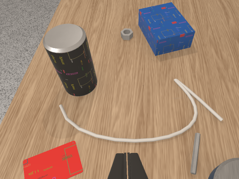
[INFO] remaining TCP advance to the nut @ column 126, row 34: 0.39 metres.
[INFO] fingertip plane to the can @ column 71, row 58: 0.19 metres.
[INFO] forward reach from the jaw tips to the box @ column 165, row 28: 0.33 metres.
[INFO] the can @ column 71, row 58 horizontal offset from tool tip: 0.08 metres left.
[INFO] distance, fingertips to the driver bit @ column 195, row 153: 0.21 metres.
[INFO] the box @ column 165, row 28 L-R distance from jaws: 0.09 metres right.
